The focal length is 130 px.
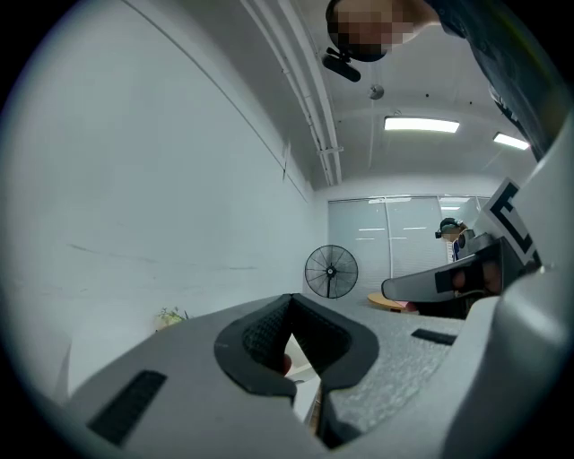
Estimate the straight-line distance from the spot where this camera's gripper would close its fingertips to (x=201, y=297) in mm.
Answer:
702

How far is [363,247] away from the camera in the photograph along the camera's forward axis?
216.3 cm

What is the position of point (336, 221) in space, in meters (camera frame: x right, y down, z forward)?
(0.908, -0.134, 2.446)

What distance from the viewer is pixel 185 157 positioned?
1.682 ft

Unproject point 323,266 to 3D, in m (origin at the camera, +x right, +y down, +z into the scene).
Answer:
(0.561, 0.603, 2.085)

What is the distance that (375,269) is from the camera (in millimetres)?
2009

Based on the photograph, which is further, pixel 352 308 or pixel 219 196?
pixel 219 196

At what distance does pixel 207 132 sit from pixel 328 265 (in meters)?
2.124

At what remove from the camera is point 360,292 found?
2014 mm

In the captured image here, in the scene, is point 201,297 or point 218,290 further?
point 218,290

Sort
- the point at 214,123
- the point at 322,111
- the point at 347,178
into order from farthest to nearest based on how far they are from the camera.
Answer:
the point at 347,178 > the point at 322,111 > the point at 214,123

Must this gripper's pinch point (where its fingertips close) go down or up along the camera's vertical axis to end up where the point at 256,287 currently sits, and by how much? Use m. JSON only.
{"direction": "down", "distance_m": 0.395}

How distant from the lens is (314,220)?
258.3 centimetres

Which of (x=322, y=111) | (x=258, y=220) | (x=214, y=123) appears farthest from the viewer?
(x=322, y=111)

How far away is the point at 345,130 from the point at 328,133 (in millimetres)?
1225

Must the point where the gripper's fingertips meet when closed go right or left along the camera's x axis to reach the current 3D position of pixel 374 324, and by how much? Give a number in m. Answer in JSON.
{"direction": "right", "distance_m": 0.032}

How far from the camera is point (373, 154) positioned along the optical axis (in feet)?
8.011

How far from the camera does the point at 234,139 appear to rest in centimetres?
80.3

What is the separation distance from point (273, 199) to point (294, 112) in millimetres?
1899

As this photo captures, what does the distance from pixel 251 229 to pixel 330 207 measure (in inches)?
77.70

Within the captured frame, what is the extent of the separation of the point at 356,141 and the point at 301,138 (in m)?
1.262

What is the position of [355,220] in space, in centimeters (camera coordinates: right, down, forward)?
(123.0, -16.4, 232.2)

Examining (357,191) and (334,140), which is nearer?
(334,140)

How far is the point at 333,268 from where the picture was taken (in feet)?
6.331

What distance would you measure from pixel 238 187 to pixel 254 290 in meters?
0.758

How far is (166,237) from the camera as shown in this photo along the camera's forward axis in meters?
0.452

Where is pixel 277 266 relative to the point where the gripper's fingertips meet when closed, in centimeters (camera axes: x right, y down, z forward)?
(-11.2, 31.8, 119.2)
